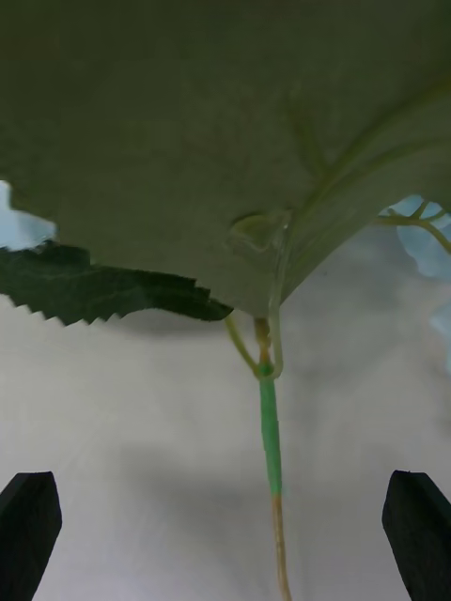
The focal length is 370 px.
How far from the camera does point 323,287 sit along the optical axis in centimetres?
12.6

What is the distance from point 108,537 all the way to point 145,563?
0.066ft

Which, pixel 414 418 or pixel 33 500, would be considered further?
pixel 414 418

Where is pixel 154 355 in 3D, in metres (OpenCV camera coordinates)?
(-0.025, 0.020, 0.135)

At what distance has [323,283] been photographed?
0.411 ft

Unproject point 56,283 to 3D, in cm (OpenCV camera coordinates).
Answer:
(-4.4, -0.5, 9.7)

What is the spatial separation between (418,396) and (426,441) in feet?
0.063

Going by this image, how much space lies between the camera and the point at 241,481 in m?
0.146

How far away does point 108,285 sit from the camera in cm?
9.1

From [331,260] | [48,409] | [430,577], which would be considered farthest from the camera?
[48,409]

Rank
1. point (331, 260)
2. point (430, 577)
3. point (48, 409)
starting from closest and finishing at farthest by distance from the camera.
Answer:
point (430, 577), point (331, 260), point (48, 409)

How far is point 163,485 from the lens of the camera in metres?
0.148

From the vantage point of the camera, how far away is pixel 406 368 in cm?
13.0

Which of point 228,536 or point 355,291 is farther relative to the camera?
point 228,536

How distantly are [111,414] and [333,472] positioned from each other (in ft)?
0.292

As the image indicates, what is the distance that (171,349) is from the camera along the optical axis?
0.135 m

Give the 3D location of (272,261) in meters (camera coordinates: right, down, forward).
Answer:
(0.010, -0.008, 0.075)

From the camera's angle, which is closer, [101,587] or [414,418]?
[414,418]

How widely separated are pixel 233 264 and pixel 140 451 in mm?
104

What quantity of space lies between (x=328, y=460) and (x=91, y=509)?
0.100 meters

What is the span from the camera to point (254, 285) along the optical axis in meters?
0.079

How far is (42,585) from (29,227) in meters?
0.171

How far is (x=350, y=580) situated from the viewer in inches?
6.05
